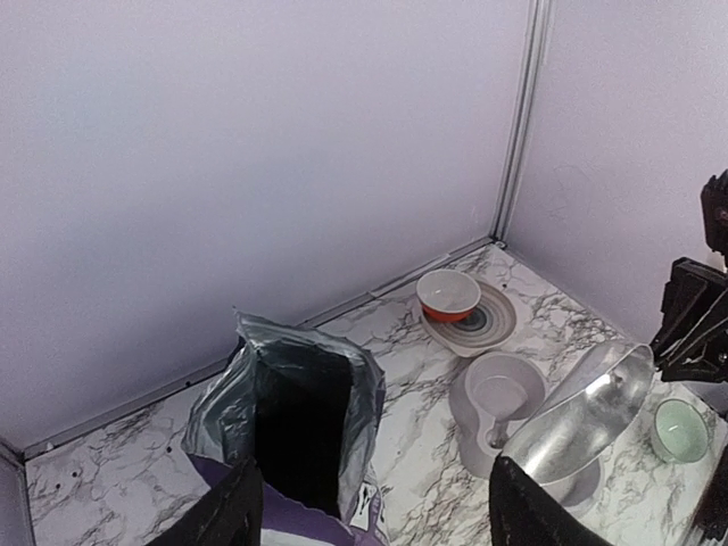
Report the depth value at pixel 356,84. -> Around 20.5 in.
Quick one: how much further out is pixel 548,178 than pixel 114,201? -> Around 15.0 in.
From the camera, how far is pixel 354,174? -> Around 24.2 in.
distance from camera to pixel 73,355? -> Around 18.2 in.
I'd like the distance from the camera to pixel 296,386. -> Around 14.1 in.
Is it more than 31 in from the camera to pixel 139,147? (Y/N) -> N.
